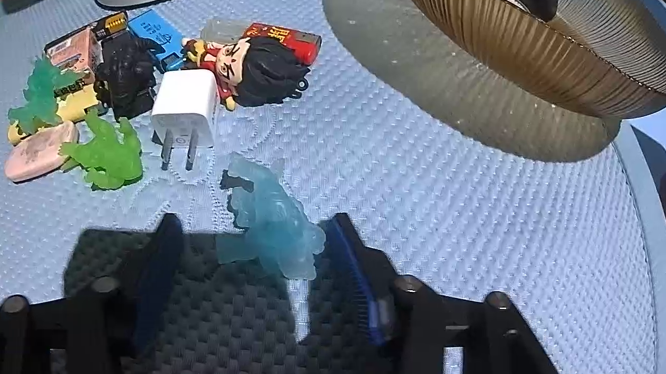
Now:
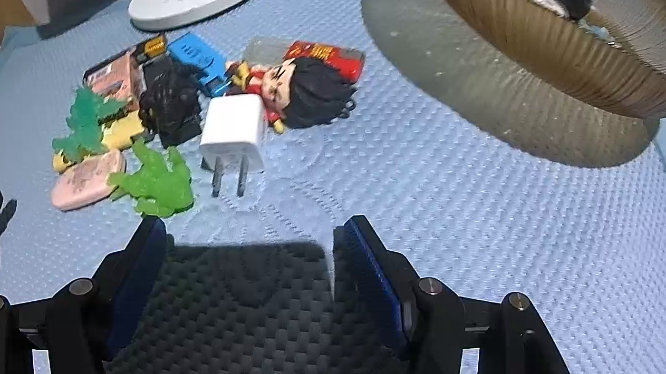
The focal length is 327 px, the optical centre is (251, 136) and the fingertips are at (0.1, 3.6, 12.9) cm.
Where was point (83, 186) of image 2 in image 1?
[35, 157]
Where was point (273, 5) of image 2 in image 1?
out of view
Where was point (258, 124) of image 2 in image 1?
[209, 100]
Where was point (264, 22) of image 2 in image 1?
[225, 5]
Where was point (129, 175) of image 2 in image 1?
[81, 146]
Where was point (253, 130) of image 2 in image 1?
[204, 105]
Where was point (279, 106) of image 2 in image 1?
[232, 83]
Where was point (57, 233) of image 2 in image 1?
[9, 206]
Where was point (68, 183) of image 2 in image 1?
[22, 154]
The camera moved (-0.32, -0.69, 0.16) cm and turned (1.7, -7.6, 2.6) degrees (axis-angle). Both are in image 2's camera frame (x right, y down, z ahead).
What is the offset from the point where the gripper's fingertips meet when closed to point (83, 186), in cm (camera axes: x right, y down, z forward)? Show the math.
Match in image 1: (35, 157)
Lens distortion: noticeable, but triangulation still works here
With the camera's turn undone = (35, 157) rotated by (-1.7, 7.6, -2.6) degrees = (93, 173)
Shift in y = 173 − 186 = -13 px
Pixels from centre = 173 − 136 = 37 px
Depth = (focal length × move down − pixels from centre × move ahead) ÷ shift = (327 × (-0.69) − 37 × 0.16) ÷ (-13) = (-225.63 − 5.92) ÷ (-13) = -231.55 ÷ (-13) = 17.8 cm
Right of the camera ≈ -10.3 cm
Down from the camera ≈ 3.0 cm
From the fingertips = (right, down, depth) − fingertips = (-10.3, 3.0, 17.8) − (0.1, 3.6, 12.9) = (-10.4, -0.6, 4.9) cm
Between the fingers? no
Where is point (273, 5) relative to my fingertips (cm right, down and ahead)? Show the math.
Match in image 1: out of view, so can't triangulate
Depth ≈ 25.2 cm
Right of the camera ≈ 1.8 cm
Down from the camera ≈ -10.8 cm
From the fingertips = (right, down, depth) − fingertips = (1.8, -10.8, 25.2) − (0.1, 3.6, 12.9) = (1.7, -14.4, 12.3) cm
Between the fingers? no
